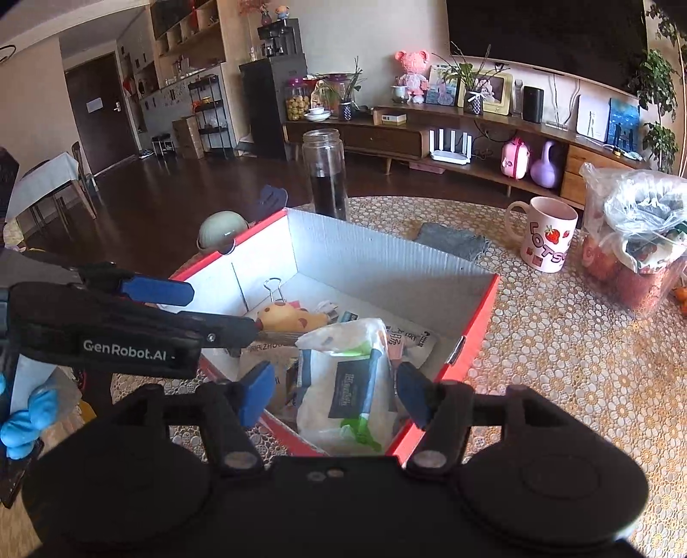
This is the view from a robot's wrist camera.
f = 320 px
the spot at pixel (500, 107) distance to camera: 144cm
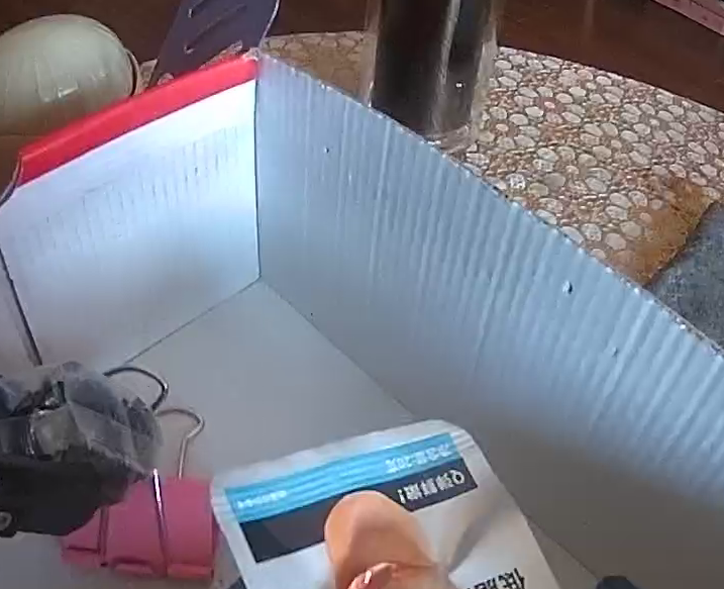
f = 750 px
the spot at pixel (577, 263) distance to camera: 18cm
